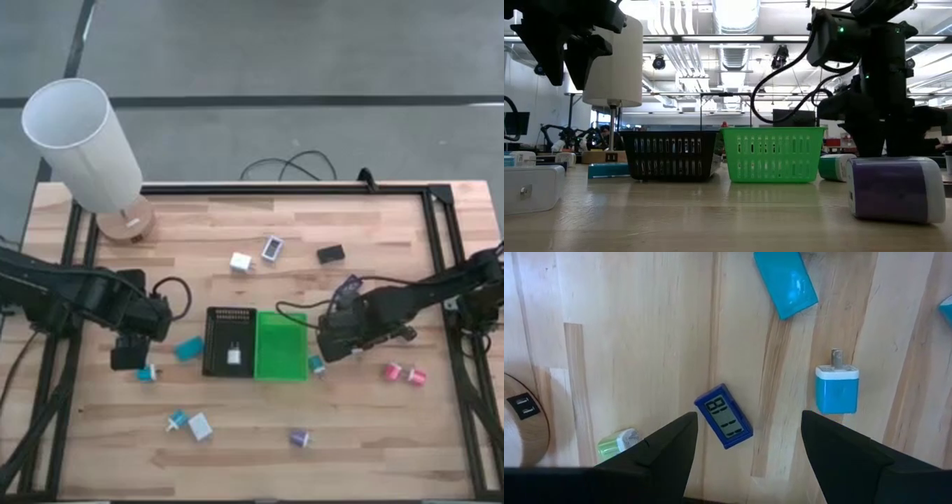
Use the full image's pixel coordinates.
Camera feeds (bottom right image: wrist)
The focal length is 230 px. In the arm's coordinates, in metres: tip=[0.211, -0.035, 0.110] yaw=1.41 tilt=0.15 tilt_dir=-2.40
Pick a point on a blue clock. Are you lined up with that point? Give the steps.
Blue clock: at (722, 416)
Going straight down, the gripper lands at: (755, 368)
Gap right in the image ≈ -0.033 m
Gap up in the image ≈ -0.049 m
Image right, in the arm's axes = (cos(yaw), sin(yaw)) = (cos(1.41), sin(1.41)) = (0.160, 0.987)
Image up, in the arm's axes = (-sin(yaw), cos(yaw)) = (-0.987, 0.160)
Move = gap right × image right + gap up × image up = -0.033 × (0.160, 0.987) + (-0.049) × (-0.987, 0.160) = (0.043, -0.040) m
New position = tip + move = (0.211, -0.035) + (0.043, -0.040) = (0.254, -0.075) m
Length of the move = √(0.043² + (-0.040)²) = 0.059 m
Lined up (within 0.02 m)? 0.059 ≥ 0.02, so no
